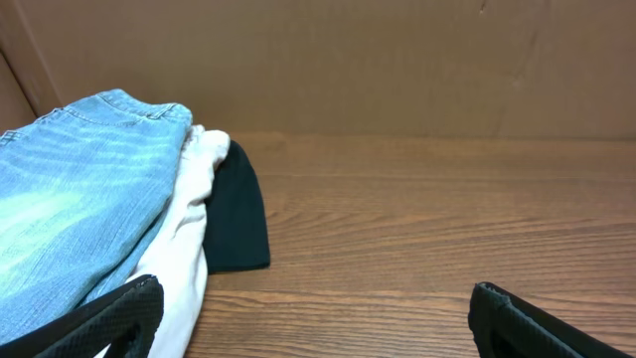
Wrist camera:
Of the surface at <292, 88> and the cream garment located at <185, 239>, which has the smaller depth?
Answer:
cream garment located at <185, 239>
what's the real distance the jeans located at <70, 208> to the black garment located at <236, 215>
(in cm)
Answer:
16
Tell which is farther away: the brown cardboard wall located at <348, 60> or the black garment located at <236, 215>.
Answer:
brown cardboard wall
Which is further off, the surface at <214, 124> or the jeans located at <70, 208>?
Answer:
surface at <214, 124>
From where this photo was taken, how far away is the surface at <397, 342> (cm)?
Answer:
26
